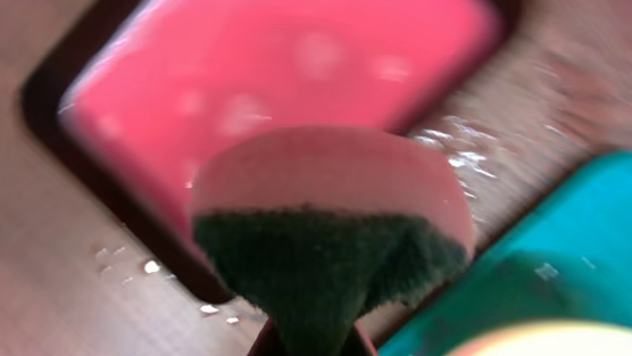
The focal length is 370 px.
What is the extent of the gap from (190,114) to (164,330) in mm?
169

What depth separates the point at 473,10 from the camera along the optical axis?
23.6 centimetres

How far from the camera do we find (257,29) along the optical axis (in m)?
0.245

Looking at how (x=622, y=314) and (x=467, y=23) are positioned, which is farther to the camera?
(x=622, y=314)

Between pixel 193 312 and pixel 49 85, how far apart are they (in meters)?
0.186

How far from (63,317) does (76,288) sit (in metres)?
0.029

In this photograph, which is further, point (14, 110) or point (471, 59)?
point (14, 110)

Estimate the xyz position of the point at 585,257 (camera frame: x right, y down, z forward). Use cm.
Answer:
(19.0, 5.6, 25.9)

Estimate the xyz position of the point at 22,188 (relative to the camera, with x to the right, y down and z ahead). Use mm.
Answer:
(-222, 8, 272)

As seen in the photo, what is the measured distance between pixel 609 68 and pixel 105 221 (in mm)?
367

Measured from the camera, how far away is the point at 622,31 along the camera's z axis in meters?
0.242

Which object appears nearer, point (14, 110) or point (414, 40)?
point (414, 40)

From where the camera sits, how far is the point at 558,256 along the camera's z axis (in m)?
0.259

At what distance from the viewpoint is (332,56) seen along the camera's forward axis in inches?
9.64

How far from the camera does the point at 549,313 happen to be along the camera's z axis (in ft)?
0.871

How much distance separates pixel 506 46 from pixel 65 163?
29.9 centimetres

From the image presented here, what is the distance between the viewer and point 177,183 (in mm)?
260

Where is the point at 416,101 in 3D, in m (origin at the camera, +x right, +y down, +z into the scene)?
(0.066, -0.050, 0.246)

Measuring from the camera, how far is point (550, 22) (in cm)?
24.3

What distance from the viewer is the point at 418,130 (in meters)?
0.255

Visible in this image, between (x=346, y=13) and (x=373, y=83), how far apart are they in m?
0.048
